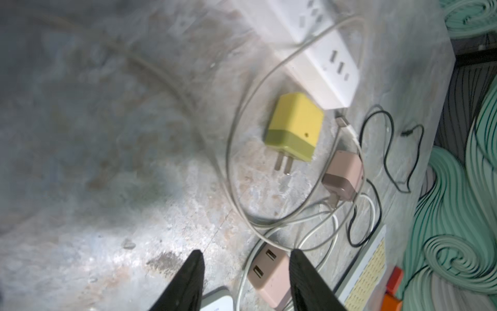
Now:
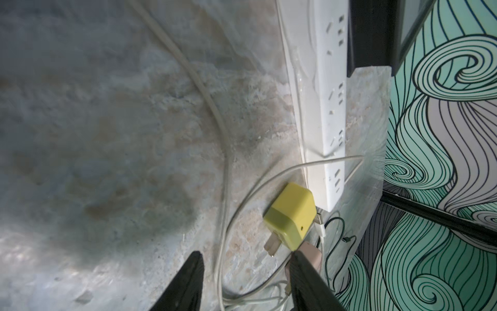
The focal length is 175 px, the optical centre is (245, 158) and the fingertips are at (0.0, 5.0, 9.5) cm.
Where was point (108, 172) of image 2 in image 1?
[85, 152]
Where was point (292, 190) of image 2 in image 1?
[281, 102]
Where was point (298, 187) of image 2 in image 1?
[287, 96]
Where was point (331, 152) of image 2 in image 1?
[307, 35]
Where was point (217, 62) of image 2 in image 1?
[117, 12]
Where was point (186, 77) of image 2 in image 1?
[95, 43]
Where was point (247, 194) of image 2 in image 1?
[232, 127]
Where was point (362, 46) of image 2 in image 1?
out of view
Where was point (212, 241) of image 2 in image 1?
[218, 181]
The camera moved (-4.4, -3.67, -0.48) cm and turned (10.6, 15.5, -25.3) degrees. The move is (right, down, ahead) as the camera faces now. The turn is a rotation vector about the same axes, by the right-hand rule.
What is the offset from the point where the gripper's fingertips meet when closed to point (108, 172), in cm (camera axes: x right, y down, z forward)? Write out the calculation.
Same point in image 1: (85, 152)
Lens distortion: small
Corrected for the turn = (85, 152) rotated by (-10.6, -15.5, 25.3) degrees = (-4, 84)
Shift in x = -4 - 108 = -112 px
Pixels from centre = -4 - 245 = -249 px
Depth = (focal length * move right - pixels from centre * move ahead) / shift = (175 * (-4.4) - (-249) * (-0.48)) / (-112) = (-770 - 119.52) / (-112) = -889.52 / (-112) = 7.9 cm
Right of the camera = (x - centre x) * depth / focal length = (108 - 245) * 7.9 / 175 = -6.2 cm
Down from the camera = (y - centre y) * depth / focal length = (172 - 158) * 7.9 / 175 = 0.6 cm
From the fingertips = (right, down, depth) - fingertips = (-6.2, 0.6, 7.9) - (0.0, 5.0, 9.5) = (-6.2, -4.4, -1.6) cm
Between the fingers? no
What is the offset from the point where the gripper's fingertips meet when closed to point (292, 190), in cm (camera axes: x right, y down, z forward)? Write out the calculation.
Same point in image 1: (281, 102)
Lens distortion: small
Corrected for the turn = (281, 102) rotated by (-10.6, -15.5, 25.3) degrees = (246, 146)
Shift in x = 246 - 292 = -46 px
Pixels from centre = 246 - 245 = 1 px
Depth = (focal length * move right - pixels from centre * move ahead) / shift = (175 * (-4.4) - 1 * (-0.48)) / (-46) = (-770 - (-0.48)) / (-46) = -769.52 / (-46) = 16.7 cm
Right of the camera: about 4.5 cm
Down from the camera: about 2.9 cm
From the fingertips = (right, down, depth) - fingertips = (4.5, 2.9, 16.7) - (0.0, 5.0, 9.5) = (4.5, -2.1, 7.2) cm
Between the fingers? no
